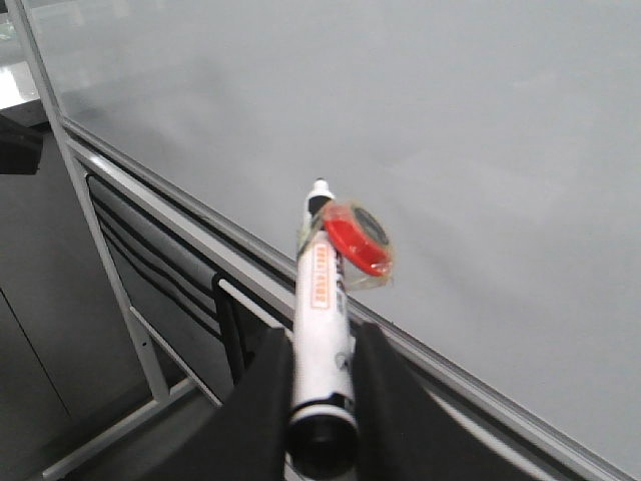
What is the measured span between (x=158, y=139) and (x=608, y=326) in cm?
44.7

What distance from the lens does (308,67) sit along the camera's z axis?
0.997 ft

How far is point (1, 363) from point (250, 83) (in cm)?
91.5

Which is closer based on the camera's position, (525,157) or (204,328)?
(525,157)

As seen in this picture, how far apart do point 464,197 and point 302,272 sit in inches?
5.83

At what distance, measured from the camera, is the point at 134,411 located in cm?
121.0

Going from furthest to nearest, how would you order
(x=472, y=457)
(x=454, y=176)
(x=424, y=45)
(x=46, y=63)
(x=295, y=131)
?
1. (x=46, y=63)
2. (x=295, y=131)
3. (x=454, y=176)
4. (x=424, y=45)
5. (x=472, y=457)

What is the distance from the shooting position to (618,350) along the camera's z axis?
9.10 inches

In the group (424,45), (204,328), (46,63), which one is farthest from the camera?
(46,63)

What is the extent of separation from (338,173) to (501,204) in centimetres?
11.7

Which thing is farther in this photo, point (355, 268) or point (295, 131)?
point (295, 131)

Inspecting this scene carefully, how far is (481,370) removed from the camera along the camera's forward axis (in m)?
0.307

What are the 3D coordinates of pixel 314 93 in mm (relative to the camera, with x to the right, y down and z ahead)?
(-6, -86, 310)

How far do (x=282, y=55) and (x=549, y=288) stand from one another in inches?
8.28

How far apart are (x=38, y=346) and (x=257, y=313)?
0.705 metres

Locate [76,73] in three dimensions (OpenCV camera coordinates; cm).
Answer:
(-31.6, -19.9, 63.1)

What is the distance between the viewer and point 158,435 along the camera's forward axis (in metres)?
1.221

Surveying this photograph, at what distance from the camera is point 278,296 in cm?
45.9

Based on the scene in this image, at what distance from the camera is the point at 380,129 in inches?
11.10

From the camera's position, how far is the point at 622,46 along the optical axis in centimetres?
17.8

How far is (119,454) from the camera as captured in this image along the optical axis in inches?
46.70

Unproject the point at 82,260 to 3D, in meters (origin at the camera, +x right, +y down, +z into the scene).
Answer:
(-0.477, 0.060, 0.975)

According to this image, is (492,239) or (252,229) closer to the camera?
(492,239)
